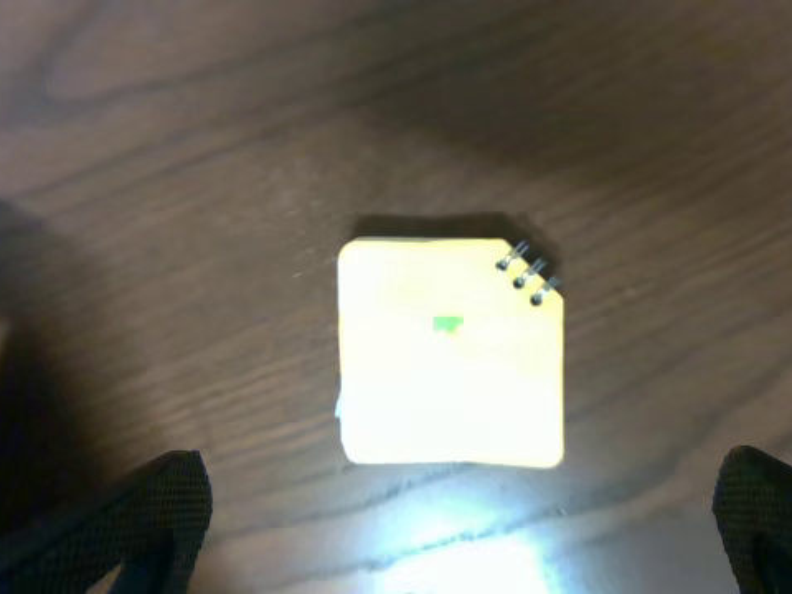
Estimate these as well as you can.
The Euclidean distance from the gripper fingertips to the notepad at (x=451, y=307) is 0.097 m.
